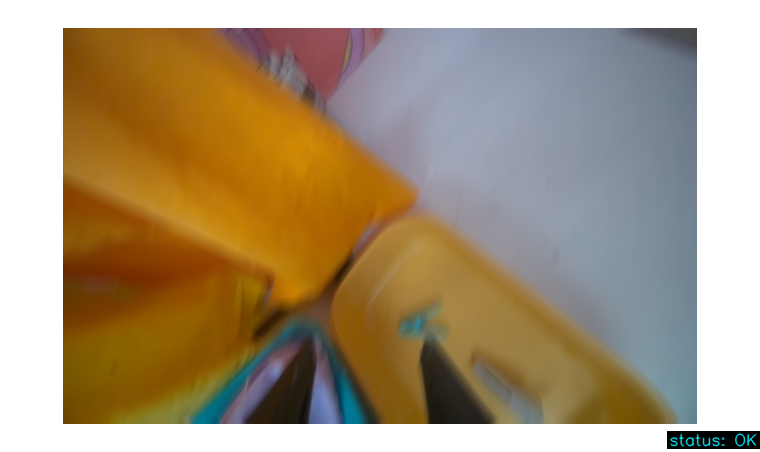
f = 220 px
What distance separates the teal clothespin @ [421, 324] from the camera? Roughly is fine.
The teal clothespin @ [421, 324] sits about 260mm away.
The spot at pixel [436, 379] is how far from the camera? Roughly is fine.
Maybe 77mm.
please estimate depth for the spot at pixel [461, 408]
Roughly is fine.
61mm.
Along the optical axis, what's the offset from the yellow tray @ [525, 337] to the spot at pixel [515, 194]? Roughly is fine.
By about 42mm.
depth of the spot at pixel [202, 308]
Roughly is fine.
It's 281mm away.
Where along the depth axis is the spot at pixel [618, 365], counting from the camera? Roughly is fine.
It's roughly 148mm from the lens.
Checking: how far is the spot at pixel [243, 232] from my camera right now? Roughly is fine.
Roughly 142mm from the viewpoint.
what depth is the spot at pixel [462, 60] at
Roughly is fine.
Somewhere near 337mm.
